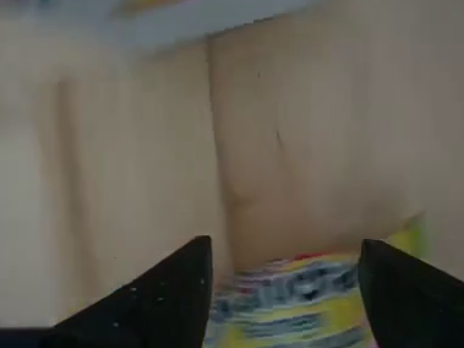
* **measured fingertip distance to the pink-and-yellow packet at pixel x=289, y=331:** 7.1 centimetres.
